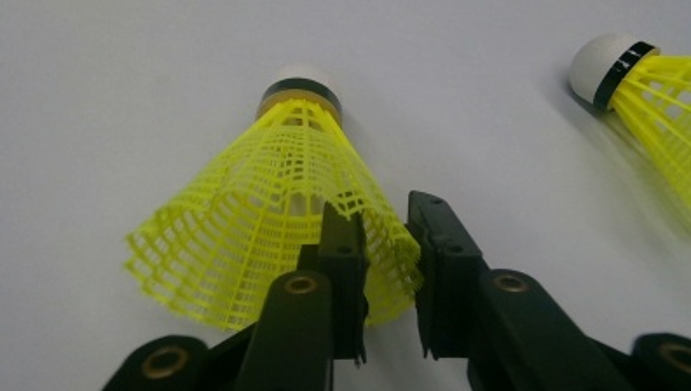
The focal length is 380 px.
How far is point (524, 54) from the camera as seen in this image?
0.167m

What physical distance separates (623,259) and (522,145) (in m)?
0.053

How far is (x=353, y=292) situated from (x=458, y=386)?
0.060m

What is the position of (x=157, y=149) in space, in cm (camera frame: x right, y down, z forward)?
(-6.3, -1.6, 12.8)

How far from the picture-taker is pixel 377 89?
0.149 metres

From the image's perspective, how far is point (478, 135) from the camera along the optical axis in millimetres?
145

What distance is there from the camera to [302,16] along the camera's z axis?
0.162 meters

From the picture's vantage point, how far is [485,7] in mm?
177

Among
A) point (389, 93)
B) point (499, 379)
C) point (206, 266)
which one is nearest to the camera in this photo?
point (499, 379)

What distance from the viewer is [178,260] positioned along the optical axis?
0.103m

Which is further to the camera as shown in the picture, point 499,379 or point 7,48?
point 7,48

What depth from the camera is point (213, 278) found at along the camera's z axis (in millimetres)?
97

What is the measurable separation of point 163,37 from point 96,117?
0.042 meters

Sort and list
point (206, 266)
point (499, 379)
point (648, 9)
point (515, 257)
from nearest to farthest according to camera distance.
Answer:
point (499, 379) < point (206, 266) < point (515, 257) < point (648, 9)

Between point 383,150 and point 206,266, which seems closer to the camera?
point 206,266

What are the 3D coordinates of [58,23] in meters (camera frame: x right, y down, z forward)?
(-0.109, -0.065, 0.145)

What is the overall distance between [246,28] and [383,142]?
74 millimetres

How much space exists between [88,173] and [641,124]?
7.56 inches

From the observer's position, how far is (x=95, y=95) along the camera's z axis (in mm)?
134

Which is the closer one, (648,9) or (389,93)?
(389,93)

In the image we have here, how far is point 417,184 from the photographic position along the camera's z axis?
0.436ft

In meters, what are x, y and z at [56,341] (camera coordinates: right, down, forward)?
(-0.077, 0.039, 0.101)

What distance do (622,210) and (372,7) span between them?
0.429 feet
